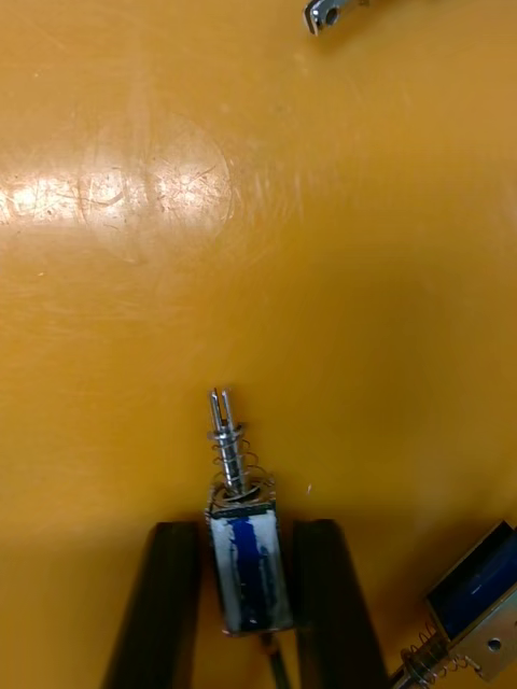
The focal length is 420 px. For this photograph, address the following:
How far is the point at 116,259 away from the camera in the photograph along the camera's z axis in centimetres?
9.2

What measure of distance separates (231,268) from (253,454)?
0.04 metres

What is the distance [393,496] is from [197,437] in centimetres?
5.0

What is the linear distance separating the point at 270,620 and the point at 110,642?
0.153ft

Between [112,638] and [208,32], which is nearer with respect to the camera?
[208,32]

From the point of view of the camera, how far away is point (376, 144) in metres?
0.09

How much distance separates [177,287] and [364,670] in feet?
0.25

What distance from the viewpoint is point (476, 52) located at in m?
0.09

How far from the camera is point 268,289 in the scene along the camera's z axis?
0.09 meters

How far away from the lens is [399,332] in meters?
0.10

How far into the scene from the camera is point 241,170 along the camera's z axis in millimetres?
89

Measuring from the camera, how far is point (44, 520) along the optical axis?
0.334ft

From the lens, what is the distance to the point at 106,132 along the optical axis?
0.09 m

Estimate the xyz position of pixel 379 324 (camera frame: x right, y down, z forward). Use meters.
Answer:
(0.029, -0.002, 0.095)

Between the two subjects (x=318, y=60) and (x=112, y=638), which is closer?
(x=318, y=60)

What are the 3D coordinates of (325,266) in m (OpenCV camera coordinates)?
(0.017, -0.015, 0.093)

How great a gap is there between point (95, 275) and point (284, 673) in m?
0.11

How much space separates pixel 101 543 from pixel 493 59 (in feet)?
0.46

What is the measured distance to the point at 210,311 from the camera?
94 millimetres

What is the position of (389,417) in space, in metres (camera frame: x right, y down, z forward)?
(0.033, 0.019, 0.099)
